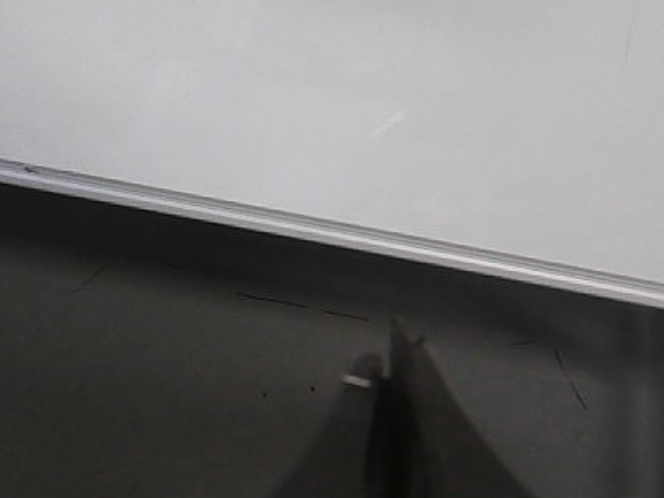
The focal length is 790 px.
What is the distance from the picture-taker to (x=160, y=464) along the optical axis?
1121mm

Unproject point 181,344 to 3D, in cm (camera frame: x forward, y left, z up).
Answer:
(119.3, 21.9, -13.8)

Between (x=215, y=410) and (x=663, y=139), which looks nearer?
(x=663, y=139)

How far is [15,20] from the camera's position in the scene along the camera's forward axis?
0.467 m

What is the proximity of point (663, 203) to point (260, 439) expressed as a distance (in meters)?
0.798

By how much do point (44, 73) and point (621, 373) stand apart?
92.9cm

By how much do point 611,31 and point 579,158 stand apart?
0.248 ft

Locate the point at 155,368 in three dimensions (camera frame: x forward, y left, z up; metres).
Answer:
(1.180, 0.253, -0.170)

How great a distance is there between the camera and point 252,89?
0.460m

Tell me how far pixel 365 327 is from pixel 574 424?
0.327 m

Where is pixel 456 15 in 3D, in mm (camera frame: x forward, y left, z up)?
(407, -65, 123)

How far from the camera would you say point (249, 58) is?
44.9 centimetres

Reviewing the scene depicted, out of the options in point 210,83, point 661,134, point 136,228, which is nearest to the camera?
point 661,134

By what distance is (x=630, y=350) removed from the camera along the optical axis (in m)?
1.157

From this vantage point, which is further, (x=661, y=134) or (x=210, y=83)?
(x=210, y=83)

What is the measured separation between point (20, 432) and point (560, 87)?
3.198 feet

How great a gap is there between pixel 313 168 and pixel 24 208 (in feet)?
3.107

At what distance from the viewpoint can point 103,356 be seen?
46.89 inches

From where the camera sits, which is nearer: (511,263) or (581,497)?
(511,263)

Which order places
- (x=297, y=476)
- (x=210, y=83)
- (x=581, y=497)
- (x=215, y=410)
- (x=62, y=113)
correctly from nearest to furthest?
1. (x=297, y=476)
2. (x=210, y=83)
3. (x=62, y=113)
4. (x=581, y=497)
5. (x=215, y=410)

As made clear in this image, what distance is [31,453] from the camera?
1.136 meters

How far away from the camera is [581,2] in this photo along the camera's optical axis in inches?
15.35

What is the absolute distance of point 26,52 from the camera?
478mm
